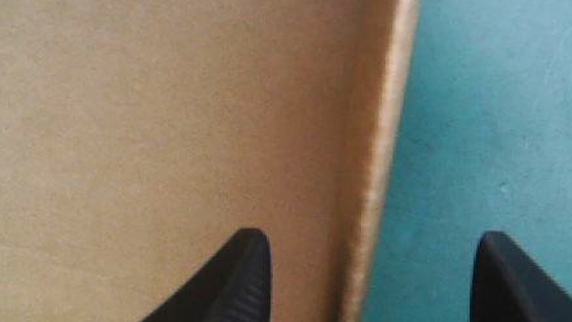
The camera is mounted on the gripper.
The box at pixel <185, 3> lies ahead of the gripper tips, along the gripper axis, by 94 mm.
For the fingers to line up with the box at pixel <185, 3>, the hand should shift 57 mm to the left.
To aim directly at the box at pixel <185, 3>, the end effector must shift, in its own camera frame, up.
